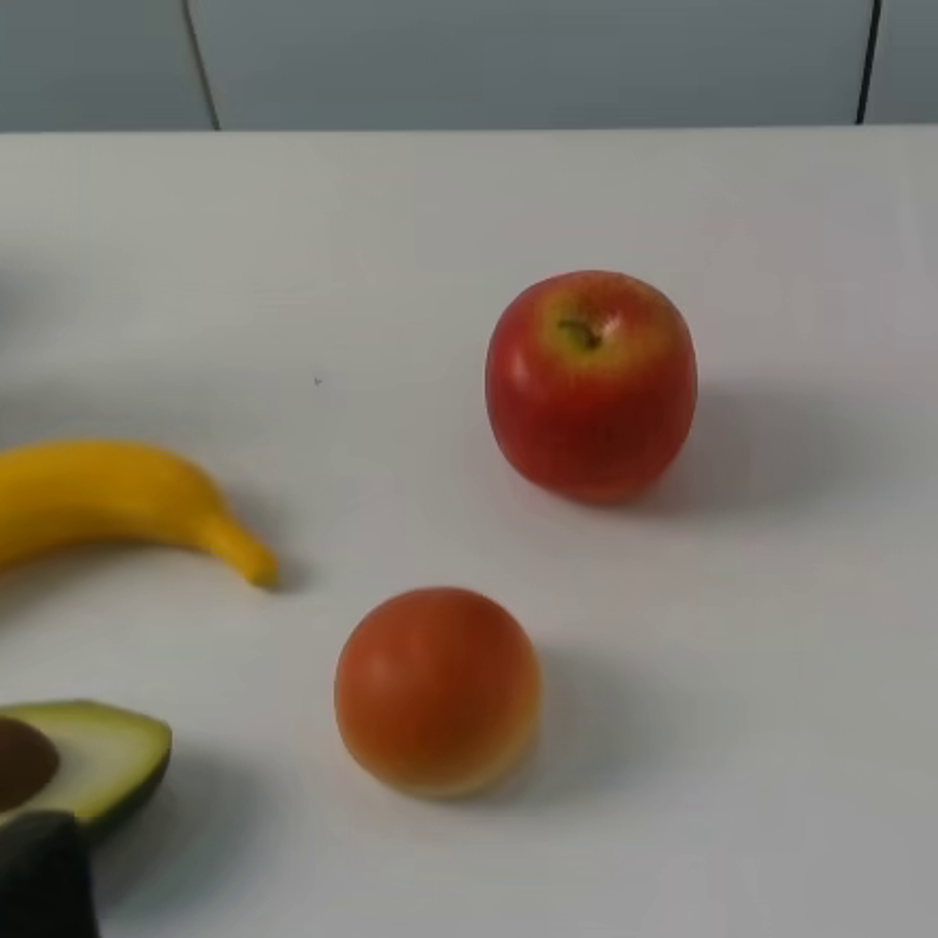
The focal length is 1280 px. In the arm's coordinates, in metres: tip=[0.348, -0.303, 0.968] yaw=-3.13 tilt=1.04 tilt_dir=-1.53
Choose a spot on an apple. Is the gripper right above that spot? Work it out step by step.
Apple: at (590, 362)
Spot straight below the gripper: below the image
Offset right in the image: about -0.001 m
Offset up in the image: about 0.265 m
Image right, in the arm's axes = (cos(yaw), sin(yaw)) = (cos(-3.13), sin(-3.13)) = (-1.000, -0.012)
Image up, in the arm's axes = (-sin(yaw), cos(yaw)) = (0.012, -1.000)
Move = offset right * image right + offset up * image up = -0.001 * (-1.000, -0.012) + 0.265 * (0.012, -1.000) = (0.004, -0.265) m
New position = tip + move = (0.348, -0.303) + (0.004, -0.265) = (0.352, -0.568) m
Distance to move = sqrt(0.004^2 + (-0.265)^2) = 0.265 m
Lined up (within 0.02 m)? 0.265 >= 0.02, so no
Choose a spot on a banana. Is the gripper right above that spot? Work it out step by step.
Banana: at (5, 509)
Spot straight below the gripper: below the image
Offset right in the image: about -0.211 m
Offset up in the image: about 0.234 m
Image right, in the arm's axes = (cos(yaw), sin(yaw)) = (cos(-3.13), sin(-3.13)) = (-1.000, -0.012)
Image up, in the arm's axes = (-sin(yaw), cos(yaw)) = (0.012, -1.000)
Move = offset right * image right + offset up * image up = -0.211 * (-1.000, -0.012) + 0.234 * (0.012, -1.000) = (0.214, -0.231) m
New position = tip + move = (0.348, -0.303) + (0.214, -0.231) = (0.562, -0.534) m
Distance to move = sqrt(0.214^2 + (-0.231)^2) = 0.315 m
Lined up (within 0.02 m)? 0.315 >= 0.02, so no
